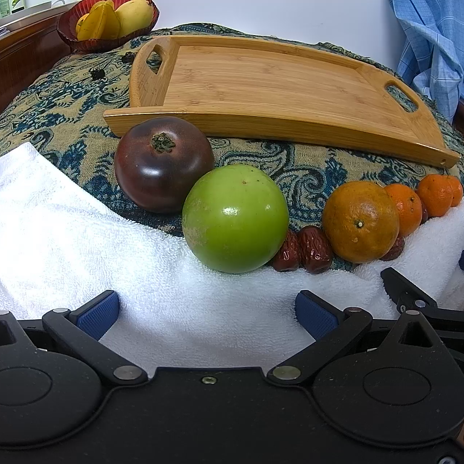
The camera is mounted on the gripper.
[request] I need the actual distance from the dark purple fruit at [164, 164] to the green apple at [234, 218], not the on-screen one. (in m) No need to be exact.
[reply] 0.06 m.
[request] I need the actual distance from the empty bamboo tray at [268, 87] to the white towel at [65, 232], not the on-screen one. (in m) No need to be exact.
[reply] 0.25 m.
[request] The green apple at [234, 218] — how wide is it in reality? (in m) No need to be exact.
[reply] 0.06 m.
